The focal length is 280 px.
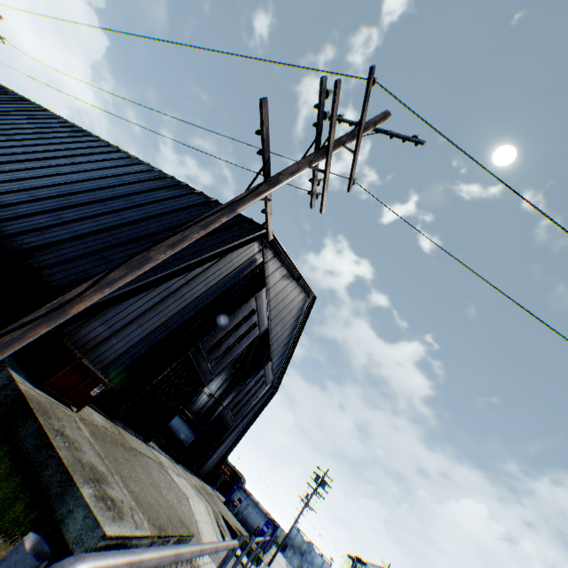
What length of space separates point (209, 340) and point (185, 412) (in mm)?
18270

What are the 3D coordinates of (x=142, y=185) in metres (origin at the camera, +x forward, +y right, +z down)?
(16.95, -8.45, -5.85)

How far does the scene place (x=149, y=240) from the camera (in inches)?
499

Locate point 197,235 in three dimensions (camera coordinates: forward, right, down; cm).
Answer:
(367, -112, -63)

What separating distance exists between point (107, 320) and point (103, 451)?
4.27 meters

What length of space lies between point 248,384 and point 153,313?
14.5m

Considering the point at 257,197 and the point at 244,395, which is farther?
the point at 244,395

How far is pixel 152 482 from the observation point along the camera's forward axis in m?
10.7

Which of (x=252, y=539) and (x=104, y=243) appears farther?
(x=104, y=243)

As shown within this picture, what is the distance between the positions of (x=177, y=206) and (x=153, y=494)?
42.4 feet

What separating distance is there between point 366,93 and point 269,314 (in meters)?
17.3

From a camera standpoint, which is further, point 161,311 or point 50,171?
point 50,171

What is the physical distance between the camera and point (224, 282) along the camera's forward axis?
14922mm

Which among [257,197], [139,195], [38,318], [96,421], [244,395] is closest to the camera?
[38,318]

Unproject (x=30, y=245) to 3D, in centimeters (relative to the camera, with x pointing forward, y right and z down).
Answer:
(1116, -996, -152)

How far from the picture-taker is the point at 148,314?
1185cm

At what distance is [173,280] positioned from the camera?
12.0m

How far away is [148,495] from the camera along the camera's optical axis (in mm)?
9008

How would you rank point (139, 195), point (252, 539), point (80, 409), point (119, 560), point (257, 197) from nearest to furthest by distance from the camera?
point (119, 560) → point (257, 197) → point (252, 539) → point (80, 409) → point (139, 195)

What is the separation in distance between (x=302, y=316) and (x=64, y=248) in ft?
64.6

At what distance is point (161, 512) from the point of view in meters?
8.85

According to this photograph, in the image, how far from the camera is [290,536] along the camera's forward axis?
228 feet

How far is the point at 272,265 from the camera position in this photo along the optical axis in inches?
710
